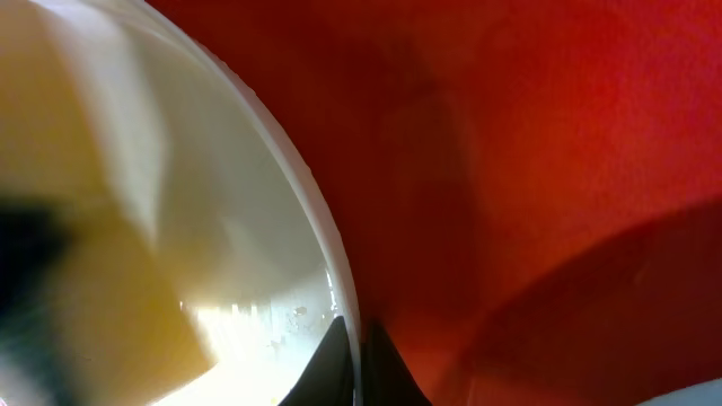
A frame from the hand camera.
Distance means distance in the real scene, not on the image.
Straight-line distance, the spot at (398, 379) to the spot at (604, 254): 5 centimeters.
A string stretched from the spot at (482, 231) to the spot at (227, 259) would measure 8 centimeters.
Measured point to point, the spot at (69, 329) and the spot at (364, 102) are 13 centimeters apart.
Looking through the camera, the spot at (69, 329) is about 13 centimeters away.
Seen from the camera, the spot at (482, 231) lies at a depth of 8 centimeters.
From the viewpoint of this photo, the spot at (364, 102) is 8 centimeters away.
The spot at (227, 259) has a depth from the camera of 11 centimeters.
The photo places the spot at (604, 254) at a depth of 7 centimeters.
